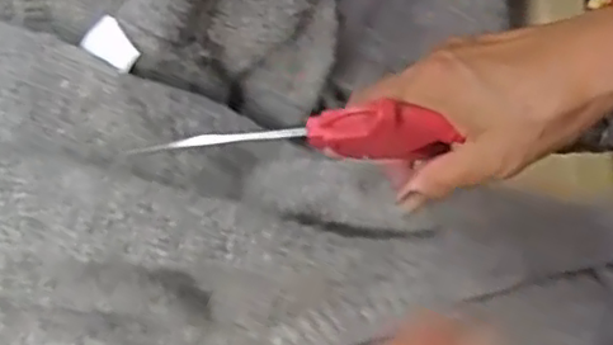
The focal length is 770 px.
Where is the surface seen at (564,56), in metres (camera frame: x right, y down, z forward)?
(0.117, -0.053, 0.357)

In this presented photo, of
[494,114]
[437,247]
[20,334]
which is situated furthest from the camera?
[437,247]

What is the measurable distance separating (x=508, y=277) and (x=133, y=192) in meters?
0.240

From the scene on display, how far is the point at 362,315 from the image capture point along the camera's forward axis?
46.5 cm

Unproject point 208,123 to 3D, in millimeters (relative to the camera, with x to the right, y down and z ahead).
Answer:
(-60, -30, 470)

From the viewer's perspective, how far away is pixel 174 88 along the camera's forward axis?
45.8cm

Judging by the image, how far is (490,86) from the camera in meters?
0.364

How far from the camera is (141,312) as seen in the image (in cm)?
44.3

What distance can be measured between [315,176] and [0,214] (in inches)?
7.20

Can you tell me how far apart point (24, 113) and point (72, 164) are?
0.048 m

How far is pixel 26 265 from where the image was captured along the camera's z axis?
41.1 centimetres

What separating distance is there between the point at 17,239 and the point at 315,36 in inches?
8.73

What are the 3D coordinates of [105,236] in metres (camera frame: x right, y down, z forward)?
(-0.109, 0.035, 0.409)

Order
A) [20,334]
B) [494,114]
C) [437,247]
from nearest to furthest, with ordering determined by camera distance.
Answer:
[494,114] → [20,334] → [437,247]

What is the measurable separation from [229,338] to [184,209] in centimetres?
9.5

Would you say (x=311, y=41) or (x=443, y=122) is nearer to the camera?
(x=443, y=122)

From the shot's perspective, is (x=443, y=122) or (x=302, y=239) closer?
(x=443, y=122)

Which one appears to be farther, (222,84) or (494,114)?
(222,84)

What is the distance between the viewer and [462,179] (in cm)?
38.5

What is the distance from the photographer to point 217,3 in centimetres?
46.3

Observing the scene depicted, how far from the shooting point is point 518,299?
0.481 meters

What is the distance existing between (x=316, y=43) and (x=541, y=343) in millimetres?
226

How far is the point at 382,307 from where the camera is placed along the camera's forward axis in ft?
1.534
